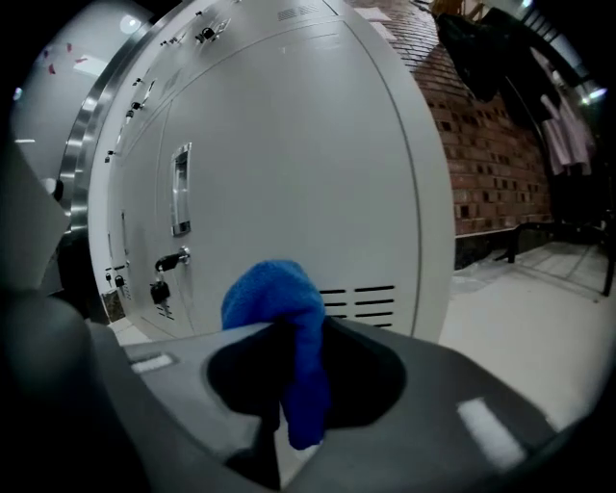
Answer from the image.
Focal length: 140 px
### Do you think the cloth located at (x=269, y=295) or point (x=189, y=186) is closer to the camera?
the cloth located at (x=269, y=295)

### Tell me how far into the scene point (x=396, y=271) sits, measured from the camera.
approx. 9.1 cm

### Calculate the distance from the cloth located at (x=269, y=295) to point (x=189, y=186).
approx. 14.8 cm

### Measure point (x=301, y=136) to the door located at (x=317, y=144), straight line.
approx. 1.5 cm

